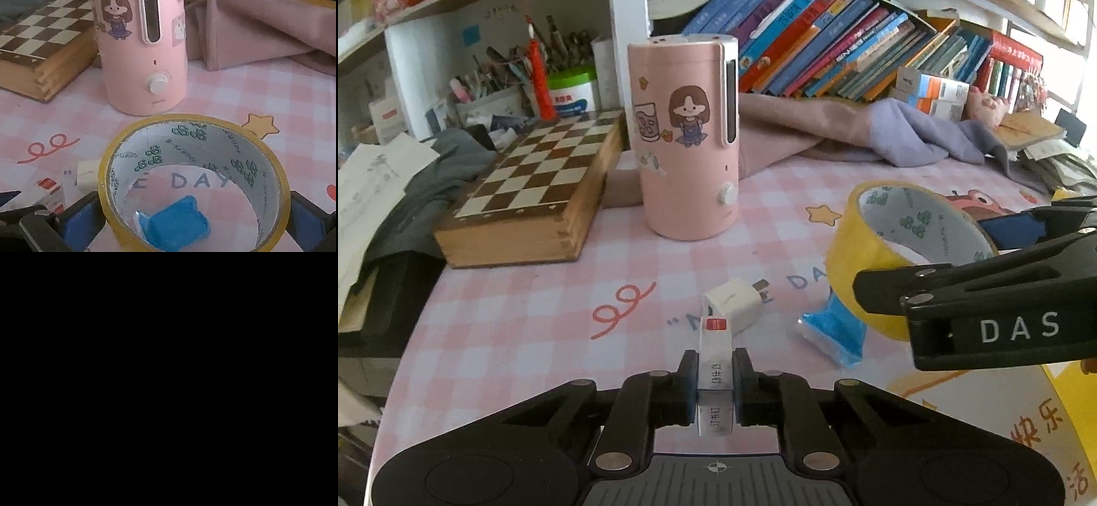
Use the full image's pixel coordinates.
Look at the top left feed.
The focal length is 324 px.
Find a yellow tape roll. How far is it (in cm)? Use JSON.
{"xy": [194, 199], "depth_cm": 22.6}
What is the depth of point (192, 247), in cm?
22.0
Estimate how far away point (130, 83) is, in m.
0.295
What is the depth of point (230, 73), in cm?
37.4
